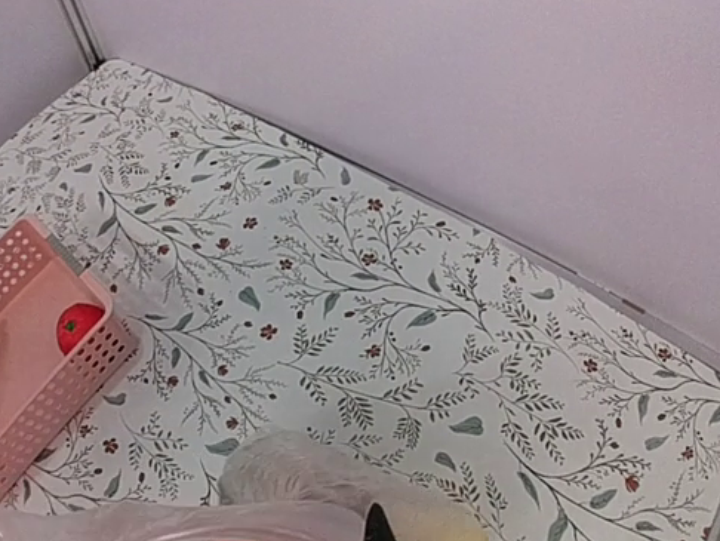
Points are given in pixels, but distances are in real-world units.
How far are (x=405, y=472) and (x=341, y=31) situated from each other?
434mm

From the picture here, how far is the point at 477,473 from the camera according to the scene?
0.420 metres

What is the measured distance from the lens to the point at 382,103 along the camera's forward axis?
529 millimetres

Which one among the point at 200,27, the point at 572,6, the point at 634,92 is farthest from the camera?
the point at 200,27

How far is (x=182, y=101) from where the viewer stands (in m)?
0.703

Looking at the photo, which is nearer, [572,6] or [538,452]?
[572,6]

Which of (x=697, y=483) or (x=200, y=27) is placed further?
(x=200, y=27)

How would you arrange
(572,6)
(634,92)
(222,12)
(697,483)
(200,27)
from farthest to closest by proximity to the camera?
(200,27) → (222,12) → (697,483) → (634,92) → (572,6)

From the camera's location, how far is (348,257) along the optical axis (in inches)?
21.46

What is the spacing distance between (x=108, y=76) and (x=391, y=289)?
0.639m

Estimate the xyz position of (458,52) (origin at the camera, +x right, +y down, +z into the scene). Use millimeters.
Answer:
(90, -197, 424)

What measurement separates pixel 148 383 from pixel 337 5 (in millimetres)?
426

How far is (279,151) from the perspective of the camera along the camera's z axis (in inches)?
24.96

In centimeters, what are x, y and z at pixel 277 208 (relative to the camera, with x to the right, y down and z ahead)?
(-9.6, -7.3, 58.4)

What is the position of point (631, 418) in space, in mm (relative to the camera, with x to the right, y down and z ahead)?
(270, 147, 437)

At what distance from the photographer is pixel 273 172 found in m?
0.615

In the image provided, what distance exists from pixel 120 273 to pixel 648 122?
1.846ft

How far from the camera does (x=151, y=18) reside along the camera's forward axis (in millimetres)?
643

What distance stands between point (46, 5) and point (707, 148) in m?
0.971

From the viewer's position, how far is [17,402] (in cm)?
45.4

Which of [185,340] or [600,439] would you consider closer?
[600,439]

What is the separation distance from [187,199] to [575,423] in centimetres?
50.7

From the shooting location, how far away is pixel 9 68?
0.682m
